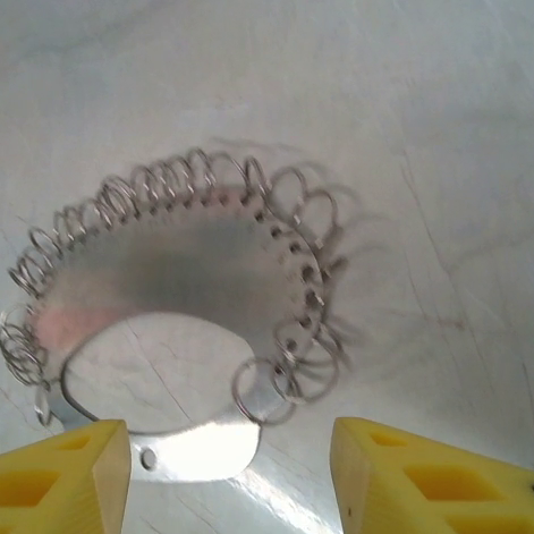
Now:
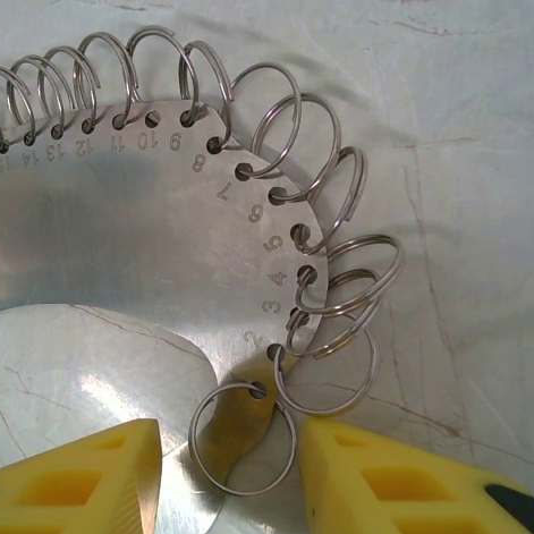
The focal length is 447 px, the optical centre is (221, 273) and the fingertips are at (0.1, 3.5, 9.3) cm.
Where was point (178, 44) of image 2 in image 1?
[236, 162]
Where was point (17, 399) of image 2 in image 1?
[170, 365]
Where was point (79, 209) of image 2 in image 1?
[180, 254]
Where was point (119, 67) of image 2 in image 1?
[206, 169]
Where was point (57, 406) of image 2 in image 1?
[197, 366]
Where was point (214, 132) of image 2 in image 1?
[259, 208]
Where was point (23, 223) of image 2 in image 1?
[147, 262]
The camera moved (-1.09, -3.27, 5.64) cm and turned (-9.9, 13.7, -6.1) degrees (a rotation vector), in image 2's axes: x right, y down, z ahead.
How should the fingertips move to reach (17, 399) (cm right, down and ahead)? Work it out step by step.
Match in image 1: (170, 365)
Lens distortion: small
With the camera's turn undone = (170, 365) rotated by (9.9, -13.7, 6.1) degrees = (53, 277)
Parallax in y = 277 − 399 = -122 px
Pixels from centre = 277 − 273 = 4 px
Depth = (focal length × move down − pixels from centre × move ahead) ÷ parallax = (447 × (-3.27) − 4 × 5.64) ÷ (-122) = (-1461.69 − 22.56) ÷ (-122) = -1484.25 ÷ (-122) = 12.2 cm
Right of the camera = (x − centre x) × depth ÷ focal length = (17 − 221) × 12.2 ÷ 447 = -5.6 cm
Down from the camera = (y − centre y) × depth ÷ focal length = (399 − 273) × 12.2 ÷ 447 = 3.4 cm
From the fingertips = (right, down, depth) − fingertips = (-5.6, 3.4, 12.2) − (0.1, 3.5, 9.3) = (-5.7, -0.1, 2.9) cm
Would closing now pinch that exact spot? no
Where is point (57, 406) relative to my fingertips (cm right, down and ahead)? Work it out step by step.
Match in image 1: (197, 366)
Lens distortion: small
With the camera's turn undone = (197, 366) rotated by (9.9, -13.7, 6.1) degrees = (82, 281)
Parallax in y = 281 − 406 = -125 px
Pixels from centre = 281 − 273 = 8 px
Depth = (focal length × move down − pixels from centre × move ahead) ÷ parallax = (447 × (-3.27) − 8 × 5.64) ÷ (-125) = (-1461.69 − 45.12) ÷ (-125) = -1506.81 ÷ (-125) = 12.1 cm
Right of the camera = (x − centre x) × depth ÷ focal length = (57 − 221) × 12.1 ÷ 447 = -4.4 cm
Down from the camera = (y − centre y) × depth ÷ focal length = (406 − 273) × 12.1 ÷ 447 = 3.6 cm
From the fingertips = (right, down, depth) − fingertips = (-4.4, 3.6, 12.1) − (0.1, 3.5, 9.3) = (-4.5, 0.1, 2.8) cm
Would closing now pinch that exact spot? no
